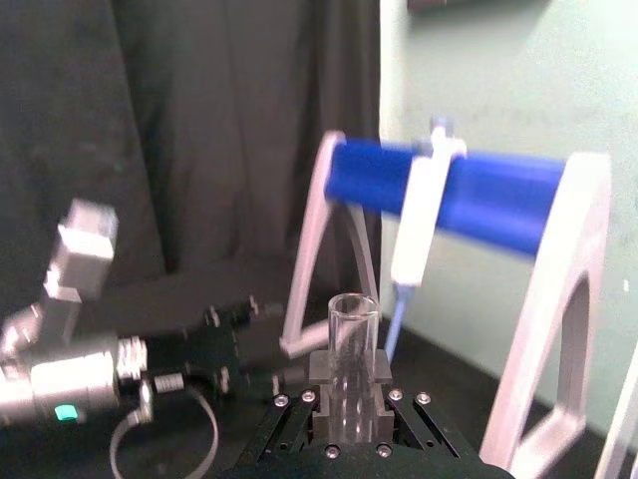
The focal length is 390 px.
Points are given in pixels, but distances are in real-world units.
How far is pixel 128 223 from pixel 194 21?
36.2 centimetres

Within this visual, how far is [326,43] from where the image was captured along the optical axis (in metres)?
0.757

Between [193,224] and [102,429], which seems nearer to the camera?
[102,429]

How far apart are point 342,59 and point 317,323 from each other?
52.0cm

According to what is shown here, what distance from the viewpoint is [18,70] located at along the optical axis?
0.542 metres

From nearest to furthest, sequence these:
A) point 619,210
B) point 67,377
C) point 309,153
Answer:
point 67,377 → point 619,210 → point 309,153

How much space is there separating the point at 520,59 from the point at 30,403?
76.6 centimetres

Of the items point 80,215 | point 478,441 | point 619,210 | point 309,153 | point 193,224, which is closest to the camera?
point 80,215

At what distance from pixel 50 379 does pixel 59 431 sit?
168mm

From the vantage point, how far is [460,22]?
0.696m

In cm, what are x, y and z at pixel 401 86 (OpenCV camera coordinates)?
(17.4, -32.5, 82.5)

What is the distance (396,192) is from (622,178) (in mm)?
412

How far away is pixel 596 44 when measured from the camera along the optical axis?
0.554 metres

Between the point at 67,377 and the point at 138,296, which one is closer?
the point at 67,377

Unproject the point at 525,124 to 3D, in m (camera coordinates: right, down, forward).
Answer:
(0.348, -0.194, 0.653)

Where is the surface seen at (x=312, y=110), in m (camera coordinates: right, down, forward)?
(-0.012, -0.264, 0.797)

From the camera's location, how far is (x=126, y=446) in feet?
1.260

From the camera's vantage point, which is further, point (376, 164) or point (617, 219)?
point (617, 219)

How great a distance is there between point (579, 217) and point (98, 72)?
25.55 inches

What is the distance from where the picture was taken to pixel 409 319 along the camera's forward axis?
0.991m

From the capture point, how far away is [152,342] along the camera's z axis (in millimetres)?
333

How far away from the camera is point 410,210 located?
0.328 metres

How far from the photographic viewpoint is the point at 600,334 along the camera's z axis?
640 mm
